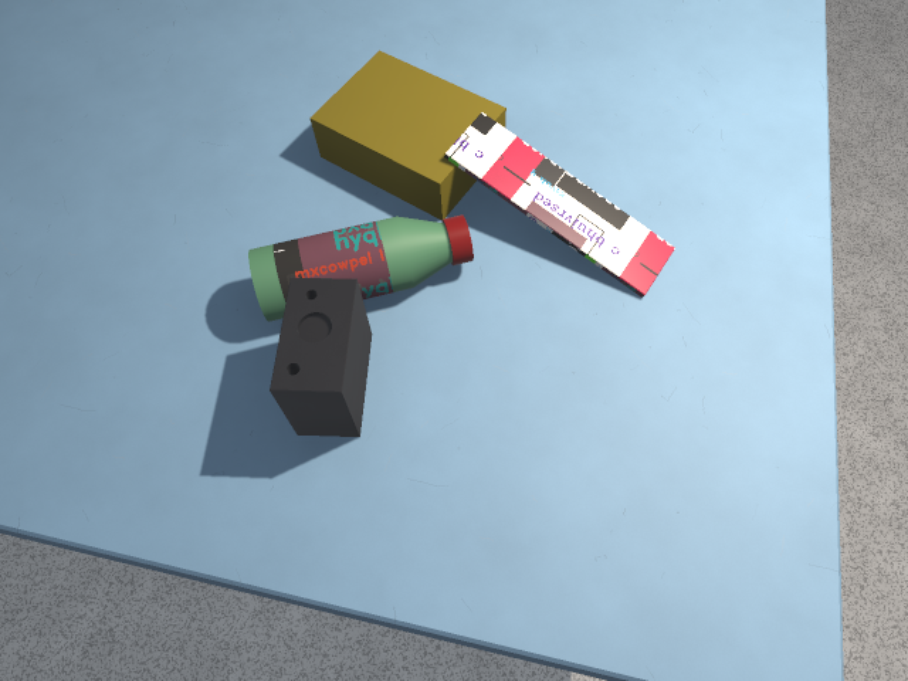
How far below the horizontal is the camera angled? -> 61°
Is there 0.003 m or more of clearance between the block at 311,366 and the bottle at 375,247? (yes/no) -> yes
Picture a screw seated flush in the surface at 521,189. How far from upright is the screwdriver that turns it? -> 15°
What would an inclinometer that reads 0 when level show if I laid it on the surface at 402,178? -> 90°
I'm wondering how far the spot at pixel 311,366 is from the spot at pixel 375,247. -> 0.094 m
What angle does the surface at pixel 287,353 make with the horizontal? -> 0°
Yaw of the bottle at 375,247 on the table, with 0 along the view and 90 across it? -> 79°
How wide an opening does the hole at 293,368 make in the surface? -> 0.007 m
